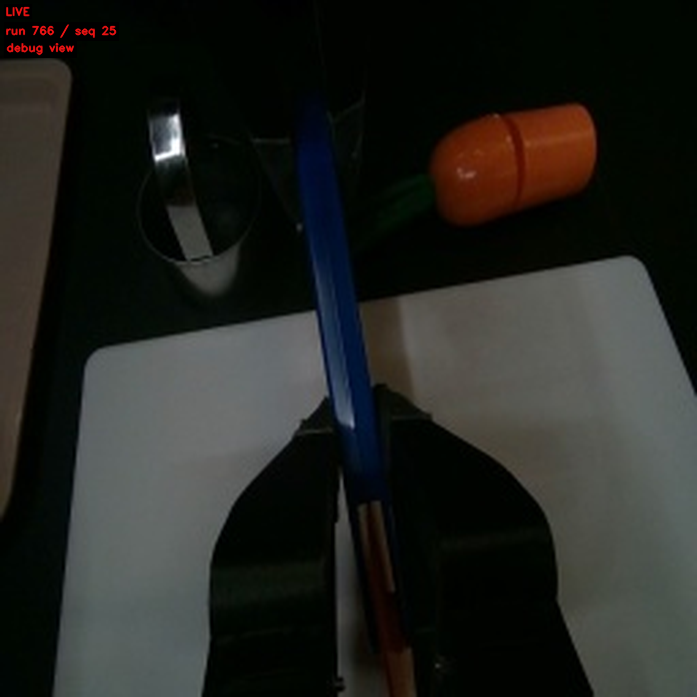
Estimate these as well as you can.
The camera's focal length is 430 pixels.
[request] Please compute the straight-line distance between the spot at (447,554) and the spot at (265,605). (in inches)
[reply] 1.2 inches
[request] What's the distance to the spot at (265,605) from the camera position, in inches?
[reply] 2.7 inches
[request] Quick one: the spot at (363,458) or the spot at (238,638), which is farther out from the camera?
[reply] the spot at (363,458)
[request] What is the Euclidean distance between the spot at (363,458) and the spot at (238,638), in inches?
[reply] 2.3 inches
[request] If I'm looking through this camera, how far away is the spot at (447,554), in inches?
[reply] 2.8 inches
